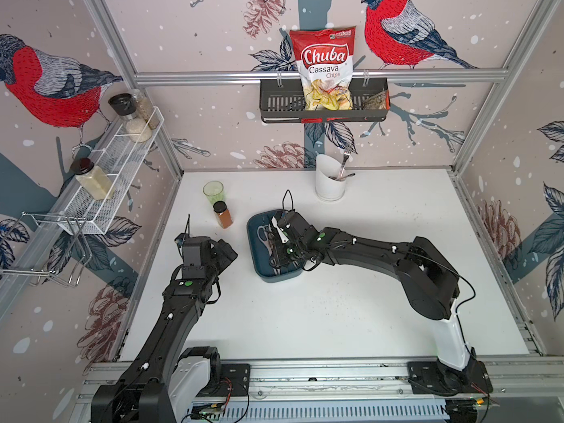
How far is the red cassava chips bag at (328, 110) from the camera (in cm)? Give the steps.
Edge pixels: (305, 111), (352, 110)
Actual size ≈ 14.6 cm
Size in the image = √((352 - 305)² + (111 - 110)²) = 47 px
Focal length ≈ 290 px
Depth = focal length × actual size / size in the image = 290 × 14.6 / 47 = 90.1 cm
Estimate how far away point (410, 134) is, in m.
1.18
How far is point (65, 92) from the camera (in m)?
0.72
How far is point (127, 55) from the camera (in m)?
0.89
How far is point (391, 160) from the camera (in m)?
1.25
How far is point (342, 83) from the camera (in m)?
0.88
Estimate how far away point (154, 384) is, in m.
0.41
